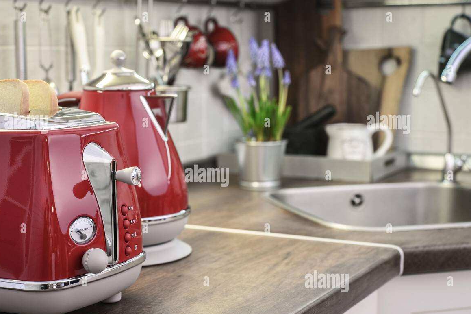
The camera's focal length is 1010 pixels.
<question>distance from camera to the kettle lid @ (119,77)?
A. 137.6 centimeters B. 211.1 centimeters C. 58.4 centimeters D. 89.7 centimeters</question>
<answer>A.</answer>
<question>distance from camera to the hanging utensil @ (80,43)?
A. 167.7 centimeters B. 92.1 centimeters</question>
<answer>A.</answer>
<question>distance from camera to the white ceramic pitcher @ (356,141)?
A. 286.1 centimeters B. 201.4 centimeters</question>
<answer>B.</answer>
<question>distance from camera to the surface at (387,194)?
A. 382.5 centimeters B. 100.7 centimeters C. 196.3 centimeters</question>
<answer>C.</answer>
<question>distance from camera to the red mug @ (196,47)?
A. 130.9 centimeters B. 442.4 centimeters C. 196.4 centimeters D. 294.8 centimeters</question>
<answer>C.</answer>
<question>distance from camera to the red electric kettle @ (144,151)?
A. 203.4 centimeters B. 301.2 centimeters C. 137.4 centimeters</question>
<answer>C.</answer>
